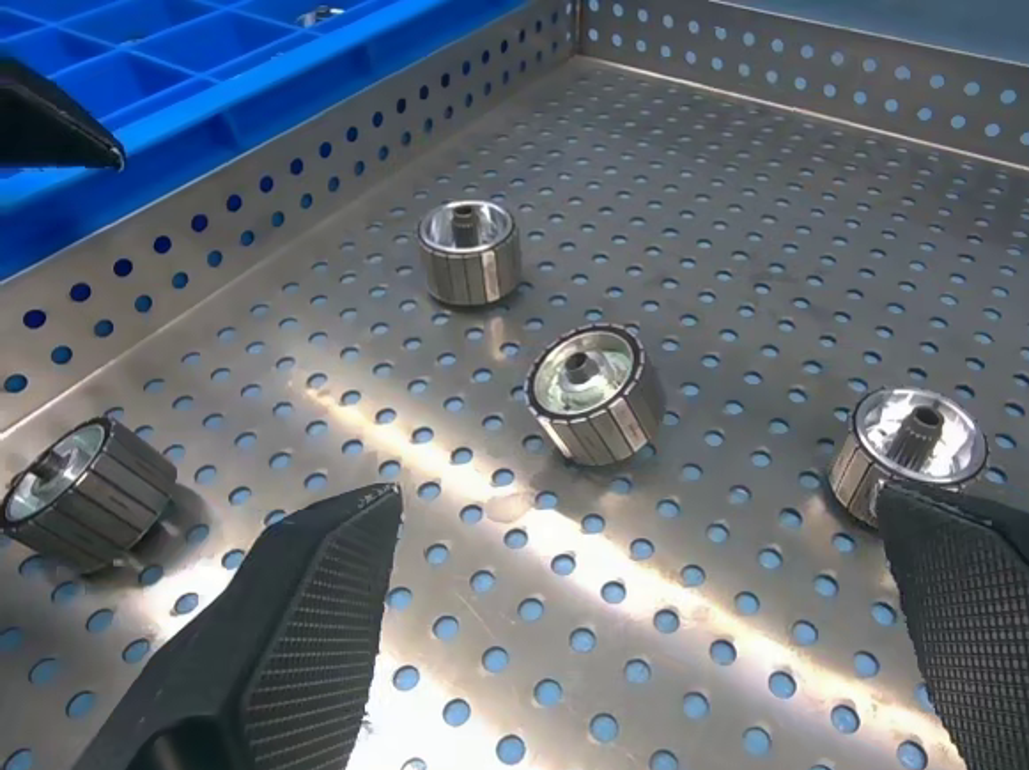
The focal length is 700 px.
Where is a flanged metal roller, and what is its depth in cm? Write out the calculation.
Pixel: (595, 397)
Endpoints: (565, 334), (627, 458)
Size in the image = sqrt((627 - 565)^2 + (458 - 334)^2) = 139 px
Actual size ≈ 4.5 cm
Distance = focal length * actual size / size in the image = 700 * 4.5 / 139 = 22.7 cm
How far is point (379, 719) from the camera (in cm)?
17.7
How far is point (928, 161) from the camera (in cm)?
36.0
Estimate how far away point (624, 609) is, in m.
0.20
